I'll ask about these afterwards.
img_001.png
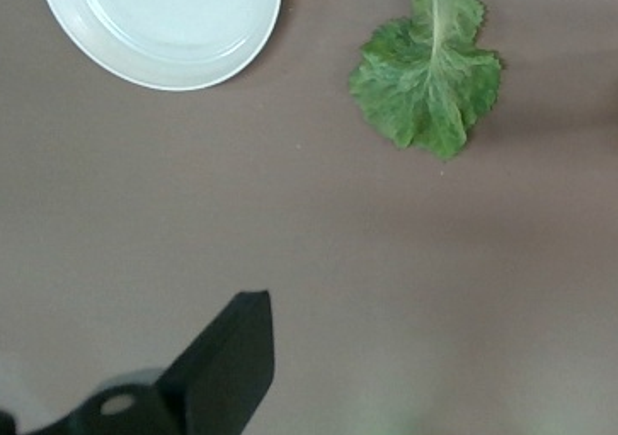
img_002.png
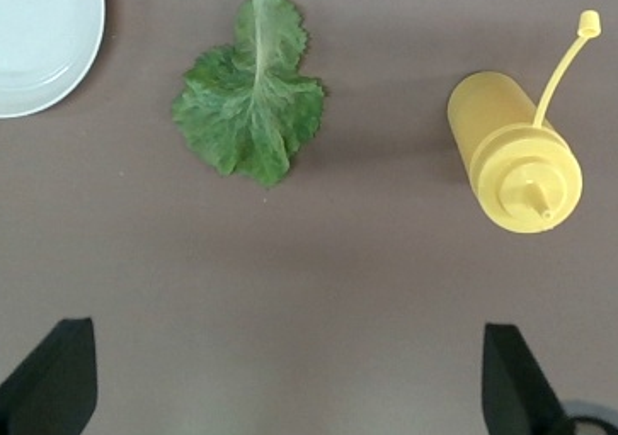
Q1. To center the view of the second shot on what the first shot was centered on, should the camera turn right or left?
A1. Left.

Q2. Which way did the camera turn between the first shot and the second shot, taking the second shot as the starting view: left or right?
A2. Left.

